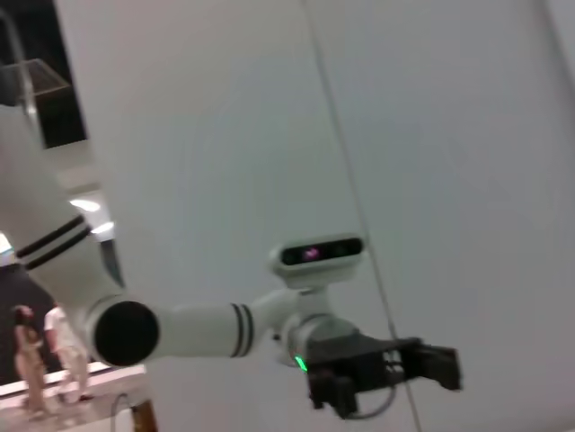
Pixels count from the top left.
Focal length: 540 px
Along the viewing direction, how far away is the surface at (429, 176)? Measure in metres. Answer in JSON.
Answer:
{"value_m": 0.860}
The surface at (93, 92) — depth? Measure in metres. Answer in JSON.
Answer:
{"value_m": 0.867}
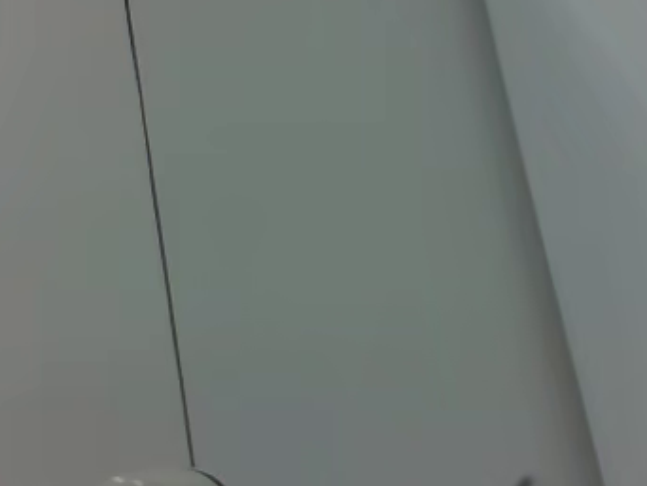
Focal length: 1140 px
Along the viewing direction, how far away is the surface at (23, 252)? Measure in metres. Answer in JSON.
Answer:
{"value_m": 0.979}
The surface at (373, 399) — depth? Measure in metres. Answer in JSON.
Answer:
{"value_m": 1.025}
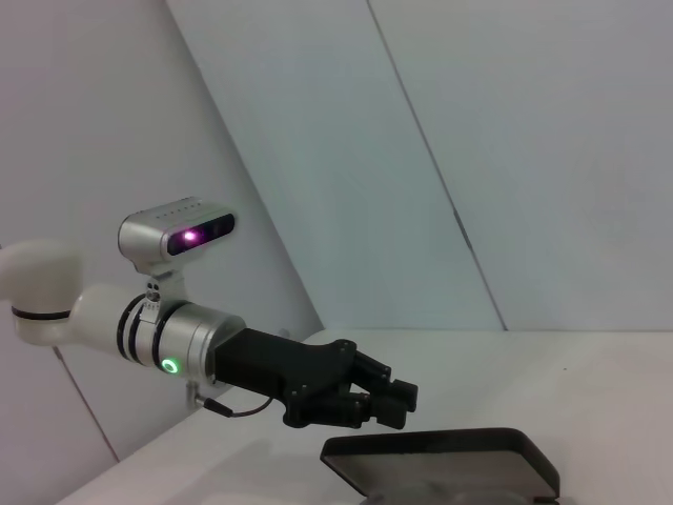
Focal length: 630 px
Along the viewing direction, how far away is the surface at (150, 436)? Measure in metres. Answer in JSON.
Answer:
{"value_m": 0.936}
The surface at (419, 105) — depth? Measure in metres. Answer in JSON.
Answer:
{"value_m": 0.677}
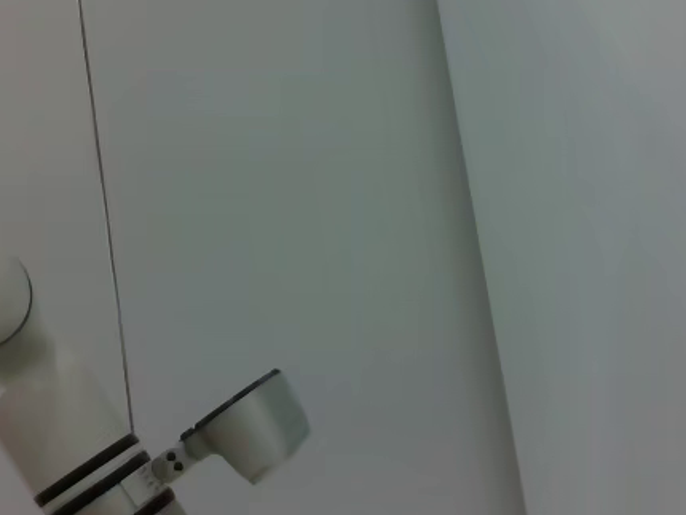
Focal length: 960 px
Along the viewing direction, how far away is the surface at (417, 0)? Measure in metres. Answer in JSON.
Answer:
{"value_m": 1.008}
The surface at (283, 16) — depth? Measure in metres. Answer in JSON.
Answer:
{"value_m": 0.970}
